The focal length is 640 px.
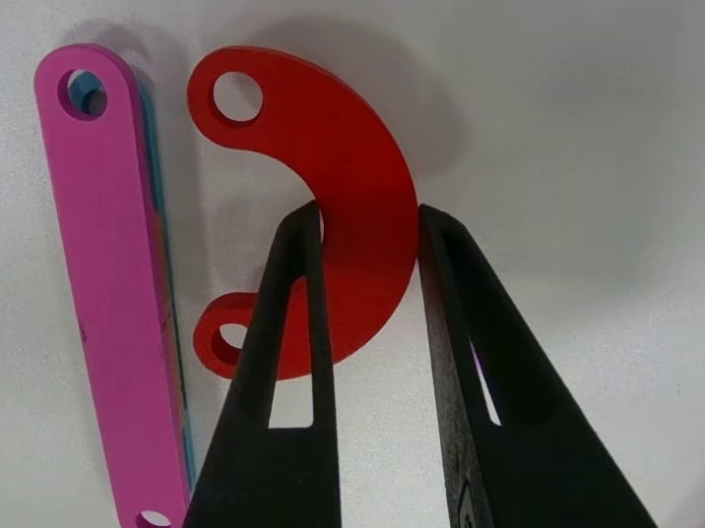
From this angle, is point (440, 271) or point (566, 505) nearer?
point (566, 505)

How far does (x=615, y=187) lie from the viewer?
13.1cm

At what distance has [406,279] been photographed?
12.7cm

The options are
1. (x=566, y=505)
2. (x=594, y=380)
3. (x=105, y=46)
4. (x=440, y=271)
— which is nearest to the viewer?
(x=566, y=505)

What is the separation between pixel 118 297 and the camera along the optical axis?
0.137 meters

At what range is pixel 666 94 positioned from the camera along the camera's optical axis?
0.122 metres

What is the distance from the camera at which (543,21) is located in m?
0.118

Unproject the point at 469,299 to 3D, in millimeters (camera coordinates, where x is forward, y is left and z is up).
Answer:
(106, -19, -6)

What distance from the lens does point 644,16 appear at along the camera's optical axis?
0.116 metres

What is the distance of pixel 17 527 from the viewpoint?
18.8 cm

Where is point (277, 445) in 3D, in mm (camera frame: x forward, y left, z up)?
(78, 9, -22)

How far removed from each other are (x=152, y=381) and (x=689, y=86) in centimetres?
12.8

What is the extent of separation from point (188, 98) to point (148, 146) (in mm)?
16

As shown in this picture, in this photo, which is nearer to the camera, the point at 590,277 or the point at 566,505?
the point at 566,505

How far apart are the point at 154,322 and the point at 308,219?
0.046m

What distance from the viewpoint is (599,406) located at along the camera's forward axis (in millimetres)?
154

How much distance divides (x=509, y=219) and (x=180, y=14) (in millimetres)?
78

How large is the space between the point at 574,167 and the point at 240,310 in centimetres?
7.6

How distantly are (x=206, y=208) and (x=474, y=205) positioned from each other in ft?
0.190

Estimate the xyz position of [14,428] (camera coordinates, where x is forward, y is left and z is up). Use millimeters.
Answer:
(171, 93, -45)

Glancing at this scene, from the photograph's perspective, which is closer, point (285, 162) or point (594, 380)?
point (285, 162)

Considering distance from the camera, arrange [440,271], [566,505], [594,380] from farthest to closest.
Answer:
1. [594,380]
2. [440,271]
3. [566,505]

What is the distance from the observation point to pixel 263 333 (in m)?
0.094
